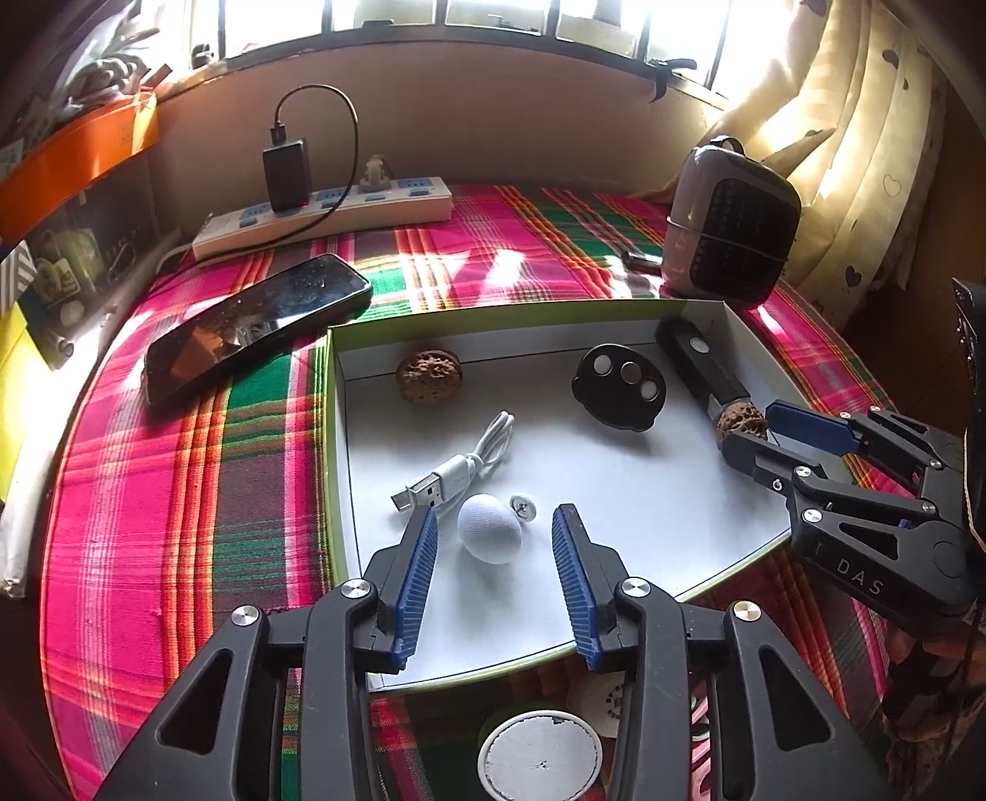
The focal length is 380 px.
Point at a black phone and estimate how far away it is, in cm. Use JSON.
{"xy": [253, 321], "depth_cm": 19.6}
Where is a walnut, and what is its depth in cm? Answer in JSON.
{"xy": [430, 376], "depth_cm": 16.1}
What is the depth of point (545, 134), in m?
0.397
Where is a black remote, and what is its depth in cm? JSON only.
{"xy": [703, 370], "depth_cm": 18.7}
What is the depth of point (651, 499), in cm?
15.9
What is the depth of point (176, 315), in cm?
21.3
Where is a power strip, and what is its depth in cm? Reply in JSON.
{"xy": [408, 207], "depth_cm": 30.0}
